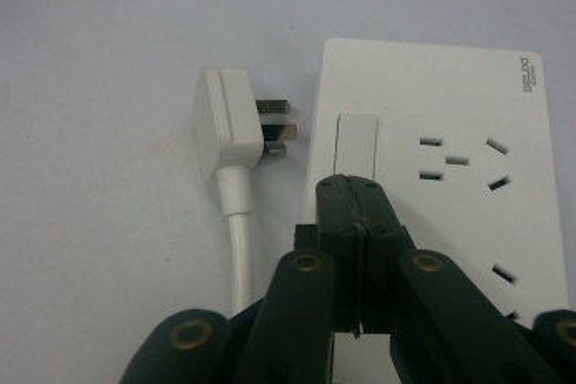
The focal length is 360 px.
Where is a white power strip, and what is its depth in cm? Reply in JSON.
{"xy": [430, 122], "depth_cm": 12.9}
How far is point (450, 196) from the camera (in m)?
0.121
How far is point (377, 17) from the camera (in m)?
0.173
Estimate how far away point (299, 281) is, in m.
0.066
